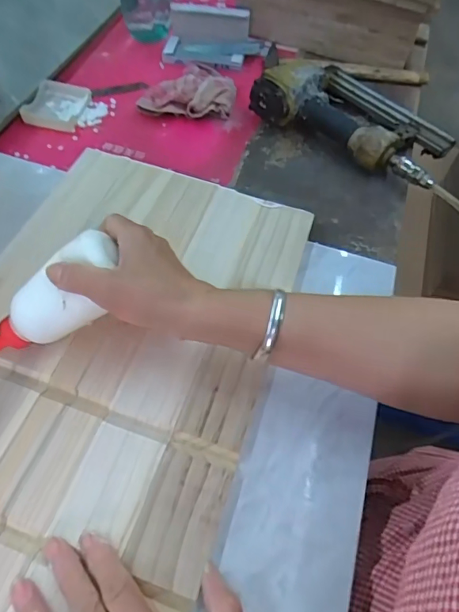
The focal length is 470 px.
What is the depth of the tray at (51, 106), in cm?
64.9
